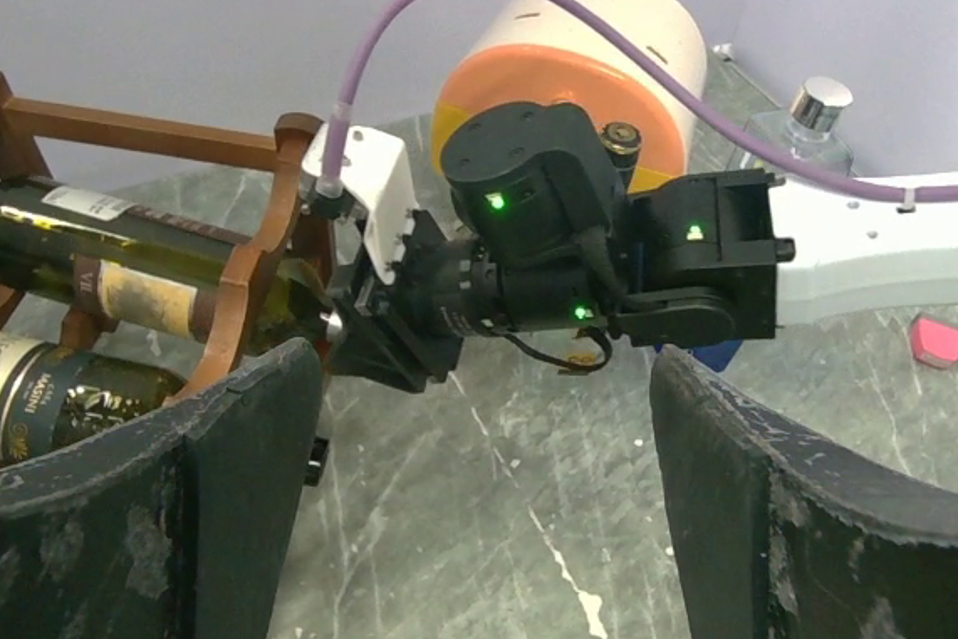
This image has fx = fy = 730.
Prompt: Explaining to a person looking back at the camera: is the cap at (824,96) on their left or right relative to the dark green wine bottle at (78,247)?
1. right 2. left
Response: 2. left

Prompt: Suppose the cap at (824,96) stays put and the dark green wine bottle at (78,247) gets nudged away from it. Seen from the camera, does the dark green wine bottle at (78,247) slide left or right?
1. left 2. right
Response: 1. left

